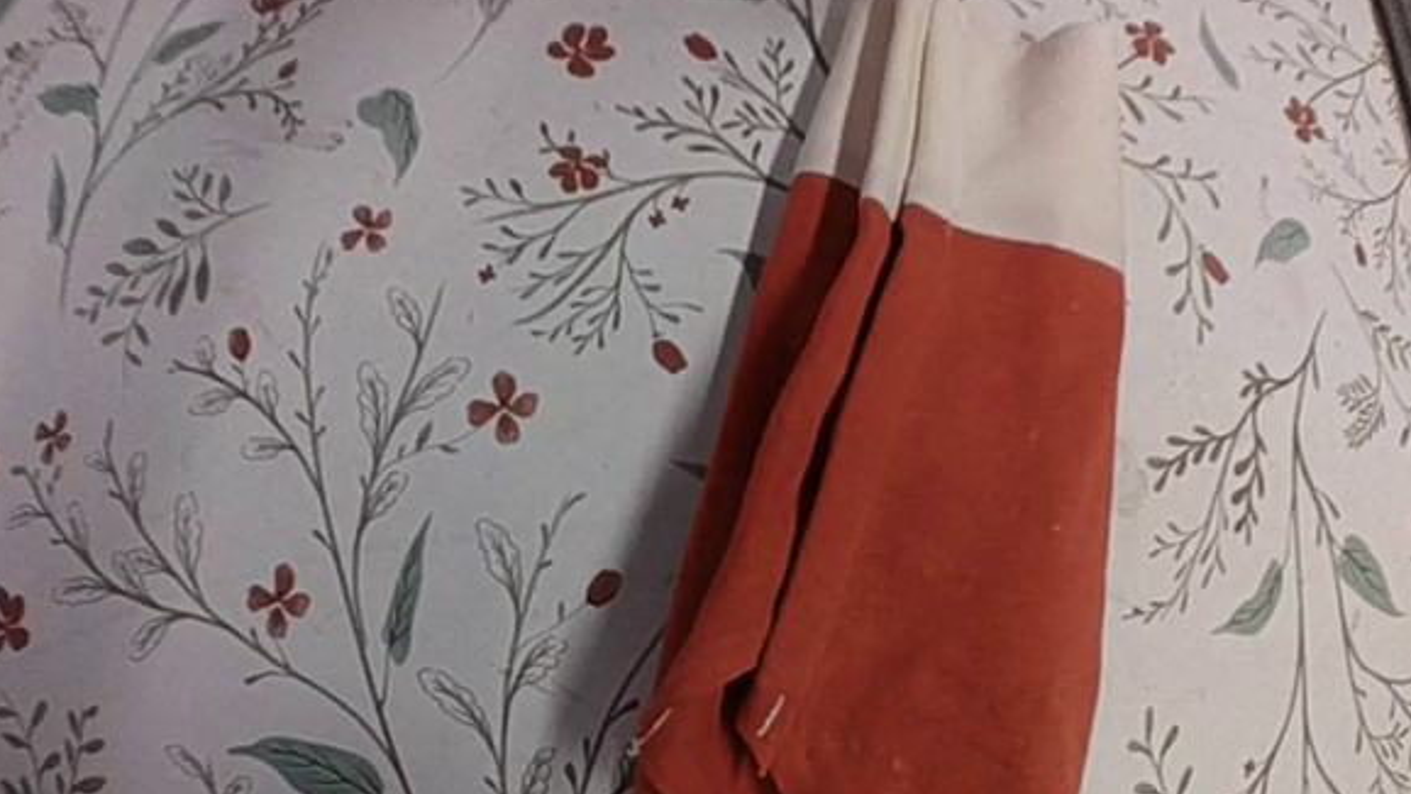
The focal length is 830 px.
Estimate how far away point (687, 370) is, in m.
0.17
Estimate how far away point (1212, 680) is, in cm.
17.7
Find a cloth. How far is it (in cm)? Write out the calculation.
Position in the image: (877, 687)
Endpoints: (700, 514), (1105, 561)
Size in pixels = sqrt((1105 - 700)^2 + (561 - 514)^2) = 408 px
True size: about 8.3 cm
Depth = focal length * true size / size in pixels = 830 * 8.3 / 408 = 16.9 cm
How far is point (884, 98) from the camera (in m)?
0.17
